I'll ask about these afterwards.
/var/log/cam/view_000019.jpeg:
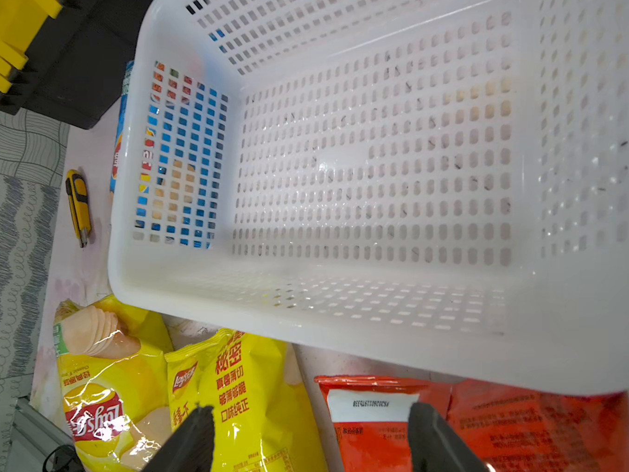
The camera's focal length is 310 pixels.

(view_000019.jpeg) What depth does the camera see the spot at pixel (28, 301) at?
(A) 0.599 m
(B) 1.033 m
A
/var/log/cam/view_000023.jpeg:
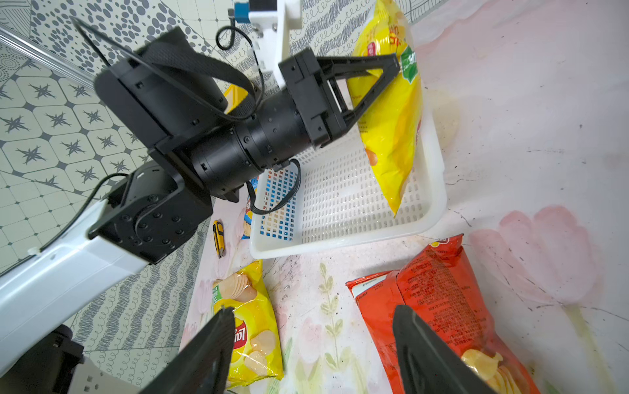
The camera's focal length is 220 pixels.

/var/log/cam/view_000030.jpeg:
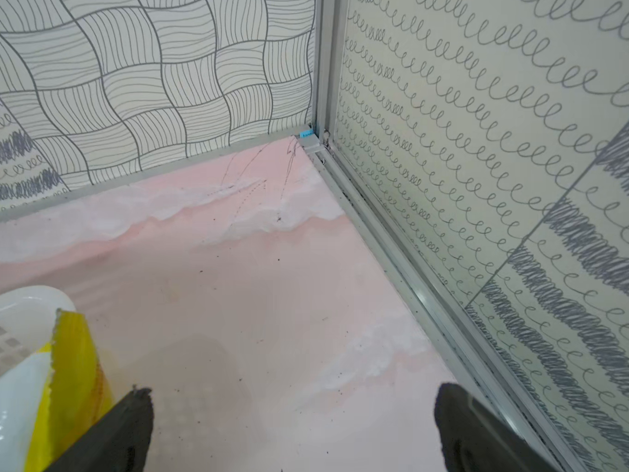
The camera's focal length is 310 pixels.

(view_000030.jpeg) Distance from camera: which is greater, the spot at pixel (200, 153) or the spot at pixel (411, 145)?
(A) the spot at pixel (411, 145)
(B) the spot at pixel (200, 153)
B
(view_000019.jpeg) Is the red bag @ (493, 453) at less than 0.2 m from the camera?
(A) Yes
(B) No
A
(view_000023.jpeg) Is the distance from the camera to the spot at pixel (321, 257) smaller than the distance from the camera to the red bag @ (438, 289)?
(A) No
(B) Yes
A
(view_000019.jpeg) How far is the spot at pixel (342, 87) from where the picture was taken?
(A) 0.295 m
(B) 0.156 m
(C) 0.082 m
A
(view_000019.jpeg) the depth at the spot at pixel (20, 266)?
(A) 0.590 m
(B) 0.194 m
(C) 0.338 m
A
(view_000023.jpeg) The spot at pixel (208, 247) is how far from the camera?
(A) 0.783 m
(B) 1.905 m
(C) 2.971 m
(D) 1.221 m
A
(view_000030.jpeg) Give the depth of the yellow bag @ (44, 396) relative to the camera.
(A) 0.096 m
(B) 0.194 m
A
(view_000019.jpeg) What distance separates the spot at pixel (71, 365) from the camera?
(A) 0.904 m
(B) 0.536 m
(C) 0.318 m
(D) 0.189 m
C
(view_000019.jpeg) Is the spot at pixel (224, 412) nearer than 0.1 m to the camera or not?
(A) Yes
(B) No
B
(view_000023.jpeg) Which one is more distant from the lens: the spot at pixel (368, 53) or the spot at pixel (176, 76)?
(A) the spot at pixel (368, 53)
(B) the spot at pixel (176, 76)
A
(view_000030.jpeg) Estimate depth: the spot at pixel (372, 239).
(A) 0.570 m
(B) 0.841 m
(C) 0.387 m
C
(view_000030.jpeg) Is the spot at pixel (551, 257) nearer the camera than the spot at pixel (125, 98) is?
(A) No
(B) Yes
B
